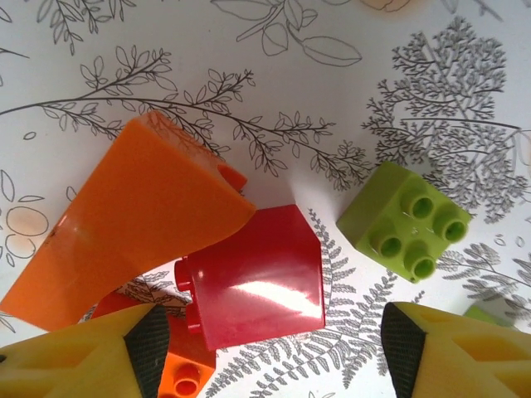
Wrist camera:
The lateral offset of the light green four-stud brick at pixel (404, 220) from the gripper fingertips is 4.4 centimetres to the right.
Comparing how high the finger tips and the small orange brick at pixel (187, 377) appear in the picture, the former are higher.
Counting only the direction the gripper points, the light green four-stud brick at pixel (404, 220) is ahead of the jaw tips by 2.5 centimetres.
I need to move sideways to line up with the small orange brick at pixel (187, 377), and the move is 3.0 centimetres to the left.
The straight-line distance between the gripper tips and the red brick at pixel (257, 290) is 1.0 centimetres.
